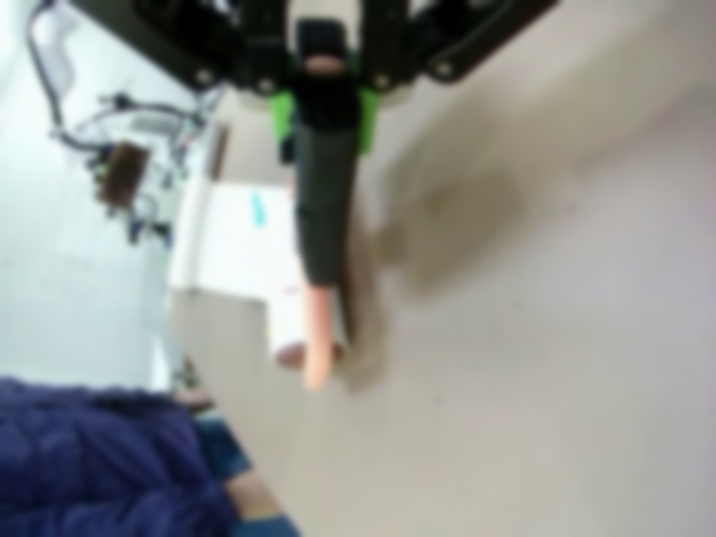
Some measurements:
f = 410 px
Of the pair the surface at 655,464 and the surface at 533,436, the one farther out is the surface at 533,436.
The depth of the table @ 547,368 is 127 mm.
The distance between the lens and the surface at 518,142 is 153 mm.
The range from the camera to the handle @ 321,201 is 128 mm.
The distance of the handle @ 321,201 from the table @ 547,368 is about 95 mm.
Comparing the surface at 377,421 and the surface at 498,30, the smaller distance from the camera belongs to the surface at 498,30.
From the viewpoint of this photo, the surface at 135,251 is 3305 mm away.
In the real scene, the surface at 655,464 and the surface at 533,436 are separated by 47 mm, point to point.
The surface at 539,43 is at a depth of 146 mm.
